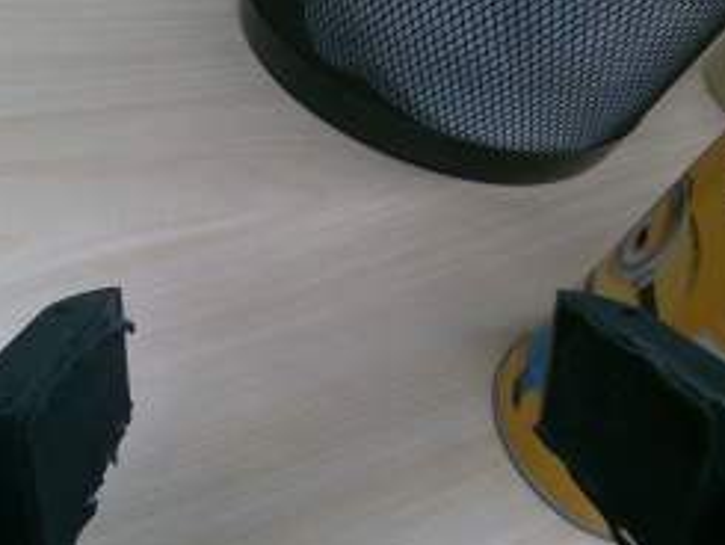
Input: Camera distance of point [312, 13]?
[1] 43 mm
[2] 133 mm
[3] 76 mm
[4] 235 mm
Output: 4
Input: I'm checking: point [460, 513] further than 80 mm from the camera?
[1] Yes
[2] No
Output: 1
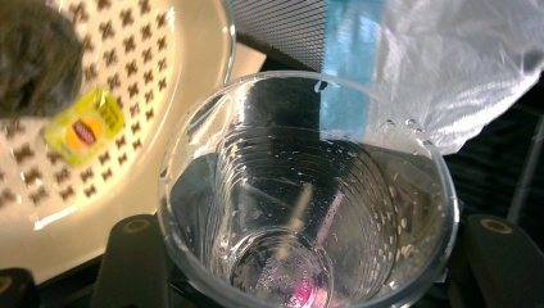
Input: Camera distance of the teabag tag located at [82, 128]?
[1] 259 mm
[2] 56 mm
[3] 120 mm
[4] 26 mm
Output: 3
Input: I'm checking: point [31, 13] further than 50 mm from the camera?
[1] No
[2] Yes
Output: 2
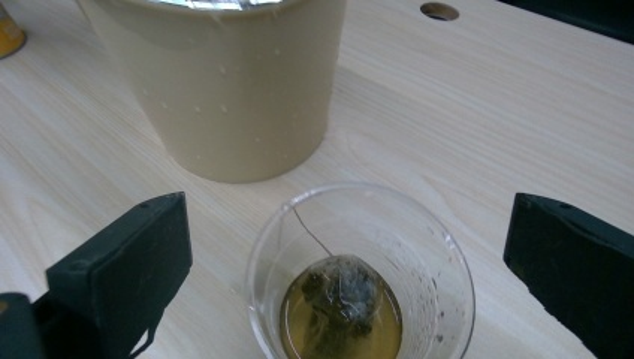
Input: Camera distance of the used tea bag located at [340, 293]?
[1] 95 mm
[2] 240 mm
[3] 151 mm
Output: 3
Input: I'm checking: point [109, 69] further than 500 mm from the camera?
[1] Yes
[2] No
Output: 2
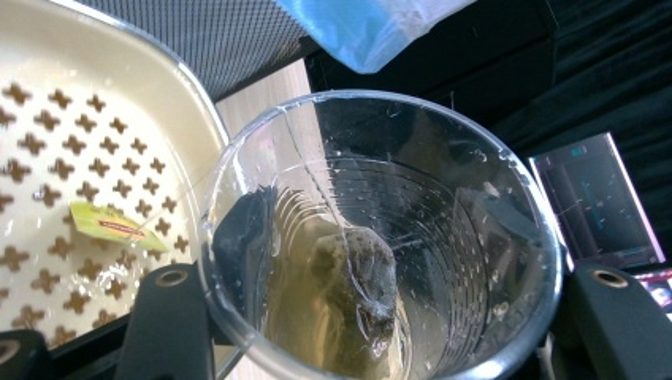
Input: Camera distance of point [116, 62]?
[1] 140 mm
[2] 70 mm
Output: 1
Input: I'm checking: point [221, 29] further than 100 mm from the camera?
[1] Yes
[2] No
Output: 1
